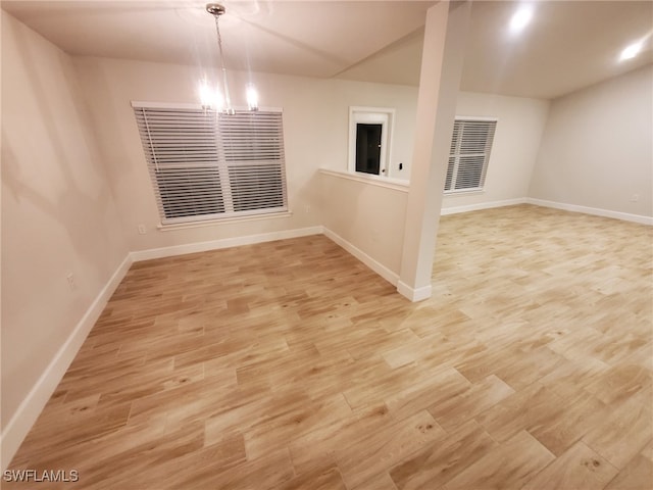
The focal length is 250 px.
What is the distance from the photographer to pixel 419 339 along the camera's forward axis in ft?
6.64

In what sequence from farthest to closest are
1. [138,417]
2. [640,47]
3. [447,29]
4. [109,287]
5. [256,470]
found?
[640,47] > [109,287] > [447,29] > [138,417] > [256,470]

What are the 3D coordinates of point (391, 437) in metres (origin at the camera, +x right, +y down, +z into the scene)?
(0.34, 1.02, 1.35)

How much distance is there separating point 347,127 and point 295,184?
127 centimetres

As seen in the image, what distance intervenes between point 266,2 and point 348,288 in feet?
8.21

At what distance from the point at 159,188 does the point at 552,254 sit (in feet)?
17.8

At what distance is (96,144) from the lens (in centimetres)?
292

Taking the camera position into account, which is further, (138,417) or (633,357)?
(633,357)

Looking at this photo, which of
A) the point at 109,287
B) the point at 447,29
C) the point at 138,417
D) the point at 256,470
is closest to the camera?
the point at 256,470

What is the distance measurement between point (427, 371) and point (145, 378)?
1.92 m

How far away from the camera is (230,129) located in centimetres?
352

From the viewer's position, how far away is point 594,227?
458cm

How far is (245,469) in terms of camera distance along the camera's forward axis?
1.22 m

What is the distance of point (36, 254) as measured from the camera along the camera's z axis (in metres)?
1.69

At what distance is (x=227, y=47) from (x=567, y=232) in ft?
18.8

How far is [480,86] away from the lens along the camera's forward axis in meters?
4.53

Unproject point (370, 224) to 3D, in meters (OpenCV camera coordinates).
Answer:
(0.54, -0.25, 3.08)

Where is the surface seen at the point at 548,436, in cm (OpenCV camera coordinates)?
(116, 100, 133)

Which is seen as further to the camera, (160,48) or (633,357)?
(160,48)

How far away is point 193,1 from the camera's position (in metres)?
1.77

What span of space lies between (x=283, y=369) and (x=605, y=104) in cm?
734

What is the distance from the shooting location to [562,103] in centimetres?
547

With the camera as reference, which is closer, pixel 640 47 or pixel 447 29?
pixel 447 29
